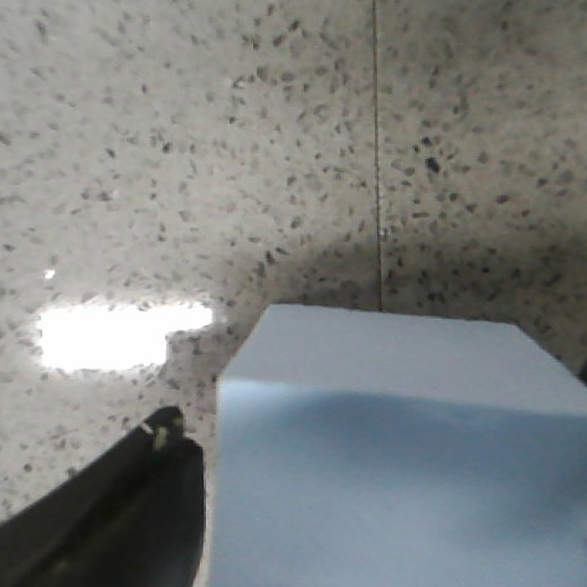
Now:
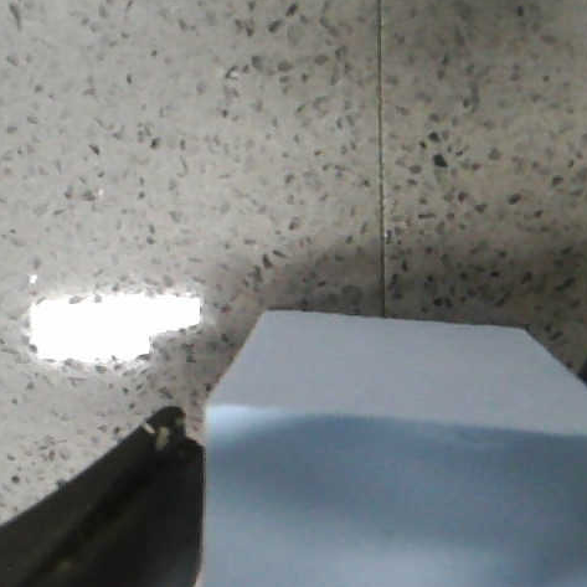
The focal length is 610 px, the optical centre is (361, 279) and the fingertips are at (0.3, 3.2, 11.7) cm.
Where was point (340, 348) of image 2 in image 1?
[339, 334]
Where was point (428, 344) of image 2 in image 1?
[422, 333]
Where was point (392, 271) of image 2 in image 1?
[388, 267]
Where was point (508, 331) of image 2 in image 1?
[498, 325]
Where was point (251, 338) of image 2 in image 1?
[256, 328]
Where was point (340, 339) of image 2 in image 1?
[339, 327]
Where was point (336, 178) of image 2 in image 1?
[335, 179]
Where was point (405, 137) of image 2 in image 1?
[399, 141]
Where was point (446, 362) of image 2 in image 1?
[437, 347]
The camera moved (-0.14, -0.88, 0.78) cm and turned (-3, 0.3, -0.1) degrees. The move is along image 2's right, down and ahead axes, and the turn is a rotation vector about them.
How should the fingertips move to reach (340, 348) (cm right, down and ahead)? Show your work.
Same point in image 1: (339, 334)
Lens distortion: small
Without the rotation = (339, 334) rotated by (3, -0.3, 0.1) degrees = (336, 302)
Shift in y = 302 − 348 = -46 px
Pixels from centre = 302 − 279 = 23 px
Depth = (focal length × move down − pixels from centre × move ahead) ÷ shift = (610 × (-0.88) − 23 × 0.78) ÷ (-46) = (-536.8 − 17.94) ÷ (-46) = -554.74 ÷ (-46) = 12.1 cm
Right of the camera = (x − centre x) × depth ÷ focal length = (340 − 361) × 12.1 ÷ 610 = -0.4 cm
Down from the camera = (y − centre y) × depth ÷ focal length = (348 − 279) × 12.1 ÷ 610 = 1.4 cm
Offset = (right, down, depth) − fingertips = (-0.4, 1.4, 12.1) − (0.3, 3.2, 11.7) = (-0.7, -1.8, 0.4) cm
Between the fingers? maybe
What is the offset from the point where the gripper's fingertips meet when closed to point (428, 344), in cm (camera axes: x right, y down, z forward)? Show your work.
Same point in image 1: (422, 333)
Lens distortion: small
Without the rotation = (422, 333) rotated by (3, -0.3, 0.1) degrees = (419, 301)
Shift in y = 301 − 344 = -43 px
Pixels from centre = 301 − 279 = 22 px
Depth = (focal length × move down − pixels from centre × move ahead) ÷ shift = (610 × (-0.88) − 22 × 0.78) ÷ (-43) = (-536.8 − 17.16) ÷ (-43) = -553.96 ÷ (-43) = 12.9 cm
Right of the camera = (x − centre x) × depth ÷ focal length = (428 − 361) × 12.9 ÷ 610 = 1.4 cm
Down from the camera = (y − centre y) × depth ÷ focal length = (344 − 279) × 12.9 ÷ 610 = 1.4 cm
Offset = (right, down, depth) − fingertips = (1.4, 1.4, 12.9) − (0.3, 3.2, 11.7) = (1.1, -1.8, 1.2) cm
Between the fingers? no
